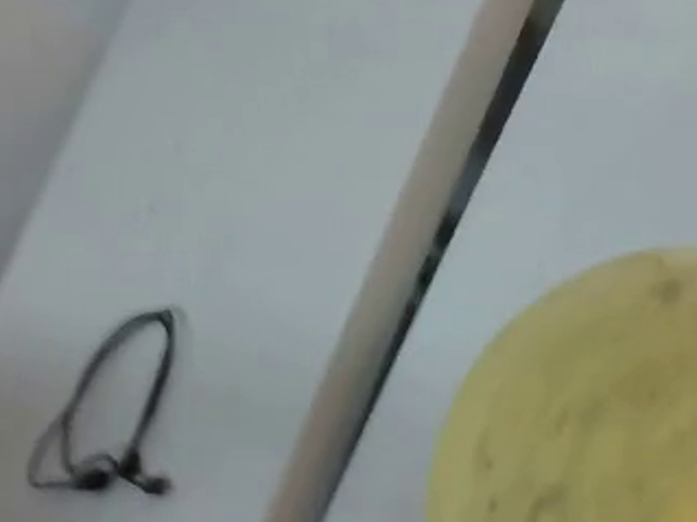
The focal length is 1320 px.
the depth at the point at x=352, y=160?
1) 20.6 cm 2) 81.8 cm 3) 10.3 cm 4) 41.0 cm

2

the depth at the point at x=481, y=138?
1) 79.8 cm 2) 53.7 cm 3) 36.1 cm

1

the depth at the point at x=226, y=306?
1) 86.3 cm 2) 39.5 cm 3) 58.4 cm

1

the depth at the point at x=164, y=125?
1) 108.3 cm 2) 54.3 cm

1

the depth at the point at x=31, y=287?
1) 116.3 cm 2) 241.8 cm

1

